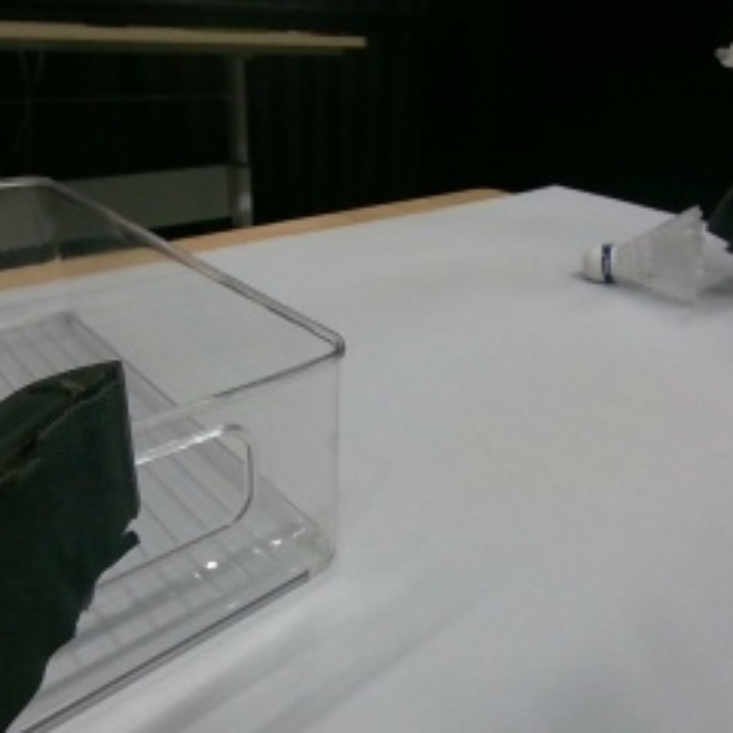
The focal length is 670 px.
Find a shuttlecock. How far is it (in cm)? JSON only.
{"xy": [658, 261], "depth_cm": 45.4}
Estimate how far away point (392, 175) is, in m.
2.106
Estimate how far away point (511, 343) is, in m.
0.376
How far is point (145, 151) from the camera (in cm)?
179.4
